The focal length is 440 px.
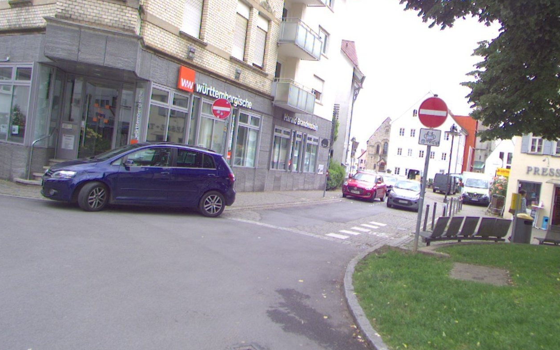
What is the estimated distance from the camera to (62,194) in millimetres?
9337

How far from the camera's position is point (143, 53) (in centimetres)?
1237

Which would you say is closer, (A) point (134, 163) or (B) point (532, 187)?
(A) point (134, 163)

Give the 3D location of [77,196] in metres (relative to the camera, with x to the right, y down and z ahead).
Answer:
(-4.19, 0.42, 9.75)

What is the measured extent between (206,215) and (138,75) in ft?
14.0

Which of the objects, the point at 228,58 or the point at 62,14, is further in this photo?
the point at 228,58

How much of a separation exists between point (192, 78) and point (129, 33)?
3.03 meters

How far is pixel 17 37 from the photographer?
12.9 meters

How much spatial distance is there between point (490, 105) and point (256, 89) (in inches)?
439

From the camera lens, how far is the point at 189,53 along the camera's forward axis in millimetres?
14114

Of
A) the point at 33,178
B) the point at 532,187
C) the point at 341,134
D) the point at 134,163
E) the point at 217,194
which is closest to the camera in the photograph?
the point at 134,163

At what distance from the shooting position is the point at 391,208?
21.0 m

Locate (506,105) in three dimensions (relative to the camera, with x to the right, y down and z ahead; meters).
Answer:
(4.44, -1.32, 8.14)

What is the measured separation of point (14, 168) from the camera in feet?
41.6

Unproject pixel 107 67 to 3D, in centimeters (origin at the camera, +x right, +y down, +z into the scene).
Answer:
(-415, -253, 1127)

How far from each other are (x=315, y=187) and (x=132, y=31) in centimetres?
1525

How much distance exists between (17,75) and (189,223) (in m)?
7.20

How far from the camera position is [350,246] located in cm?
927

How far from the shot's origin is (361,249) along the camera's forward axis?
9.23 m

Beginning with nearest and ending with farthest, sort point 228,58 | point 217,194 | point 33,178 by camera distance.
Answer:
point 217,194 → point 33,178 → point 228,58

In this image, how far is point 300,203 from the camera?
17.1m

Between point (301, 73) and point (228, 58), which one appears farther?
point (301, 73)

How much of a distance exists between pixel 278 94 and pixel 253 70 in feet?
5.94
